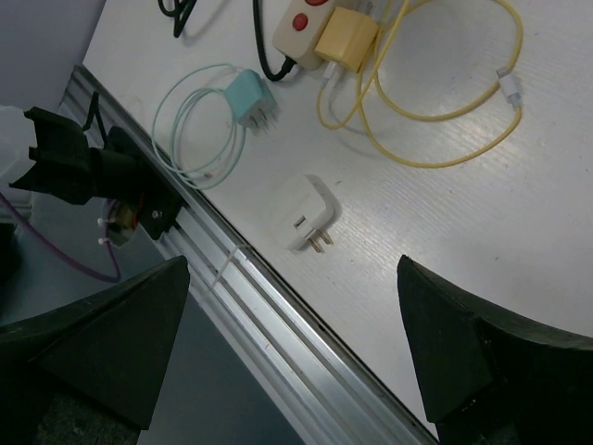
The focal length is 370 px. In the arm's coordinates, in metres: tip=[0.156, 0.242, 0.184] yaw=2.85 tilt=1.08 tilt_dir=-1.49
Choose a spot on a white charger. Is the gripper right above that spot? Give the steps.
White charger: pixel (303, 208)
Going straight down, the gripper lands at: (422, 260)
Error right in the image ~ -0.104 m
Error up in the image ~ 0.047 m
Image right, in the arm's axes = (cos(yaw), sin(yaw)) = (cos(2.85), sin(2.85)) = (-0.958, 0.287)
Image up, in the arm's axes = (-sin(yaw), cos(yaw)) = (-0.287, -0.958)
Move = error right * image right + error up * image up = -0.104 * (-0.958, 0.287) + 0.047 * (-0.287, -0.958) = (0.086, -0.075) m
Goal = tip + move = (0.156, 0.242) + (0.086, -0.075) = (0.242, 0.167) m
Length of the move = sqrt(0.086**2 + (-0.075)**2) = 0.114 m
Lined up (within 0.02 m)? 0.114 >= 0.02, so no
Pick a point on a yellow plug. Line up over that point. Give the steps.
Yellow plug: pixel (348, 36)
Going straight down, the gripper lands at: (422, 260)
Error right in the image ~ -0.049 m
Error up in the image ~ 0.191 m
Image right, in the arm's axes = (cos(yaw), sin(yaw)) = (cos(2.85), sin(2.85)) = (-0.958, 0.287)
Image up, in the arm's axes = (-sin(yaw), cos(yaw)) = (-0.287, -0.958)
Move = error right * image right + error up * image up = -0.049 * (-0.958, 0.287) + 0.191 * (-0.287, -0.958) = (-0.008, -0.197) m
Goal = tip + move = (0.156, 0.242) + (-0.008, -0.197) = (0.148, 0.045) m
Length of the move = sqrt((-0.008)**2 + (-0.197)**2) = 0.197 m
Lined up before moving (within 0.02 m)? 0.197 >= 0.02, so no
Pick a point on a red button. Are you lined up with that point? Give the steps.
Red button: pixel (301, 20)
Going straight down, the gripper lands at: (422, 260)
Error right in the image ~ -0.094 m
Error up in the image ~ 0.218 m
Image right, in the arm's axes = (cos(yaw), sin(yaw)) = (cos(2.85), sin(2.85)) = (-0.958, 0.287)
Image up, in the arm's axes = (-sin(yaw), cos(yaw)) = (-0.287, -0.958)
Move = error right * image right + error up * image up = -0.094 * (-0.958, 0.287) + 0.218 * (-0.287, -0.958) = (0.027, -0.236) m
Goal = tip + move = (0.156, 0.242) + (0.027, -0.236) = (0.183, 0.006) m
Length of the move = sqrt(0.027**2 + (-0.236)**2) = 0.238 m
Lined up (within 0.02 m)? 0.238 >= 0.02, so no
